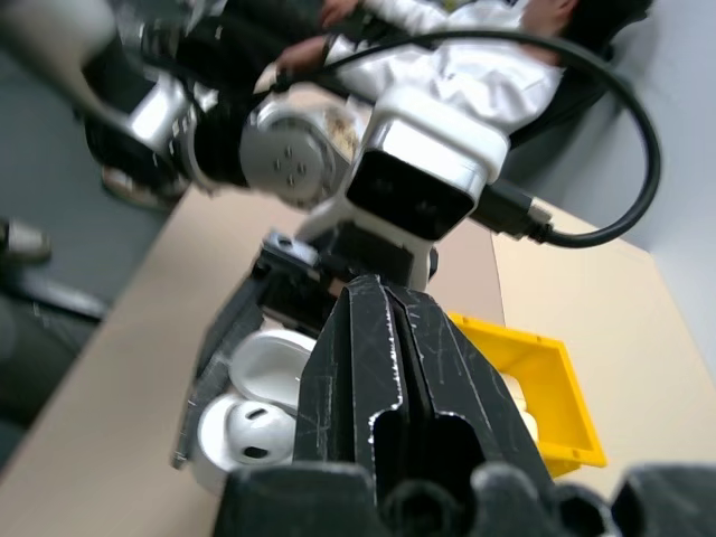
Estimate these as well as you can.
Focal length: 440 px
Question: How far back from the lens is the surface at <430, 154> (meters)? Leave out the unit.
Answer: 0.134

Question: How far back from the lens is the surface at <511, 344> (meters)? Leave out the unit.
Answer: 0.404

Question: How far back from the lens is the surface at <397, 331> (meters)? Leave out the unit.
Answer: 0.074

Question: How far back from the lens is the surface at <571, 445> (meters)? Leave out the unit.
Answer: 0.387

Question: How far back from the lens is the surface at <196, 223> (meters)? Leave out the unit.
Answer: 0.427

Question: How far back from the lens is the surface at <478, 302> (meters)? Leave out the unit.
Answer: 0.535

